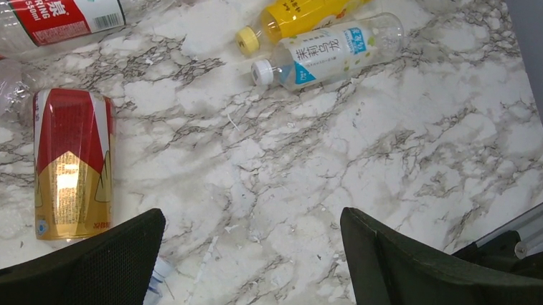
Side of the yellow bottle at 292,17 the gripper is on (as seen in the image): left
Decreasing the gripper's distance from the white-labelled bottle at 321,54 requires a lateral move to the right.
